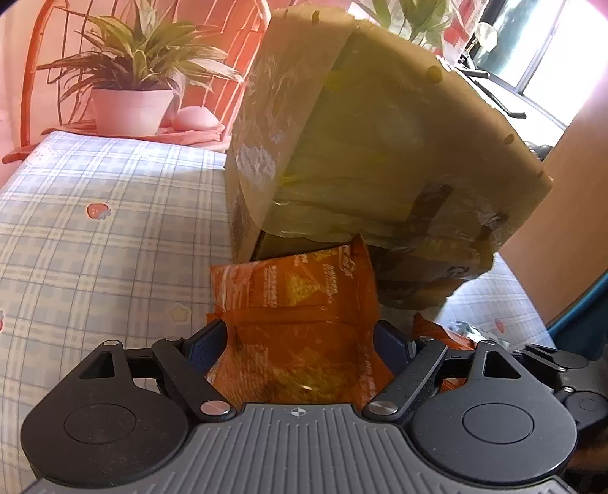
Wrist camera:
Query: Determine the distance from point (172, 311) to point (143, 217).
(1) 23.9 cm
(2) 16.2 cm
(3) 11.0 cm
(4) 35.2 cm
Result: 3
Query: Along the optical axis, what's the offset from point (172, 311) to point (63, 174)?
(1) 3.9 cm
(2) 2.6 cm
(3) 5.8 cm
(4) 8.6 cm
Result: 1
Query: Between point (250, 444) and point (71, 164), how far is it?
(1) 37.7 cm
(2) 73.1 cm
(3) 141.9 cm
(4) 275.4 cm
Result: 1
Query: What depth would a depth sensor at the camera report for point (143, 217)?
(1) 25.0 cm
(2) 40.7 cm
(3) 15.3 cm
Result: 1
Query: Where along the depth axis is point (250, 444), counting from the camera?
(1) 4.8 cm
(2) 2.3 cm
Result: 1
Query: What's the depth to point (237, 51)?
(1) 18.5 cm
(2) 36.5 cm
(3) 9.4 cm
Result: 2
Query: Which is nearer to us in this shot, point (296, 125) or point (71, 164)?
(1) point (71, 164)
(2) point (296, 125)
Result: 2
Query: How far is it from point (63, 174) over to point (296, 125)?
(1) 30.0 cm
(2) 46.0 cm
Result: 1
